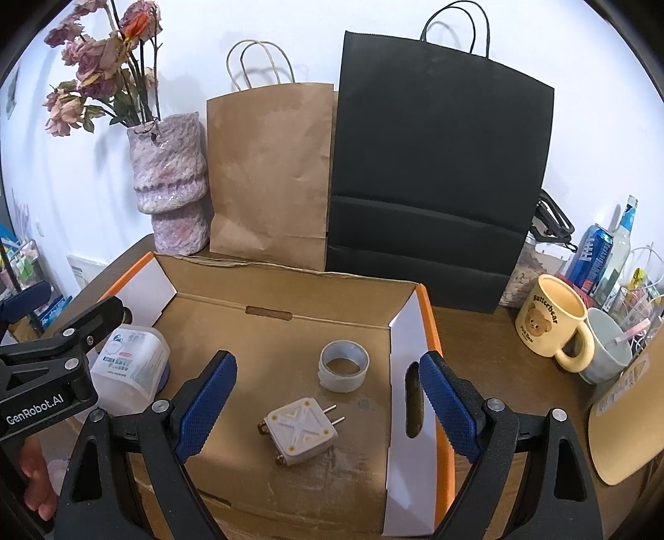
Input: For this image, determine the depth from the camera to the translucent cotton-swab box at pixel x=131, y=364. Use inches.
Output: Somewhere near 5.9 in.
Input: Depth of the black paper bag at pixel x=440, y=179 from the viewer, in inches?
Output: I'd estimate 9.4 in.
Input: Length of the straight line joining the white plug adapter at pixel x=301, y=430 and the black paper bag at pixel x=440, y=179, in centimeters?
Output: Roughly 26.8 cm.
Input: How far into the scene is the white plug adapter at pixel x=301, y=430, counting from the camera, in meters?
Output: 0.156 m or so.
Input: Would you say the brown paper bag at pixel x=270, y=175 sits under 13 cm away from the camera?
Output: No.
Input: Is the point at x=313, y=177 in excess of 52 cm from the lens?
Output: No.
